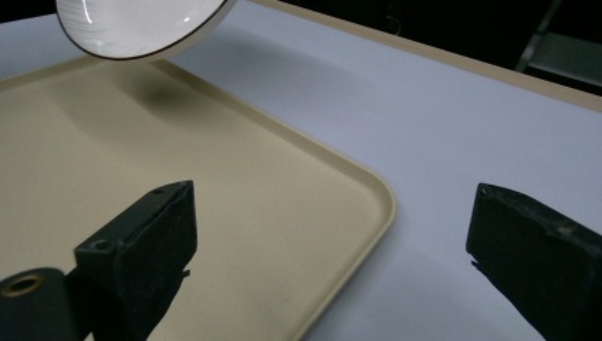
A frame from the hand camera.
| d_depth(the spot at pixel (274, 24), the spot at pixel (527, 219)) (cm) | 39.2 |
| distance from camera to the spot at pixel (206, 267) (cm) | 18.5 |
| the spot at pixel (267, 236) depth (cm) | 20.0 |
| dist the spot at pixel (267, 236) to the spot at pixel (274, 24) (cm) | 36.9 |
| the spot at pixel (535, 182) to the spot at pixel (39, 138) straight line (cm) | 41.6 |
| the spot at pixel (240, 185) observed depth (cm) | 23.0 |
